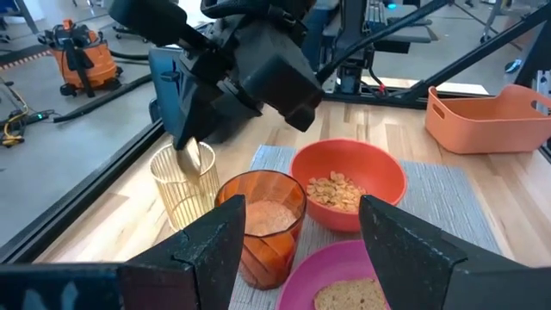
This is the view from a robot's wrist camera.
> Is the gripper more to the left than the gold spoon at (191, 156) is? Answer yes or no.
No.
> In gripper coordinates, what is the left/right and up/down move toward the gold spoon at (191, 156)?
3.6 inches left / 1.3 inches down.
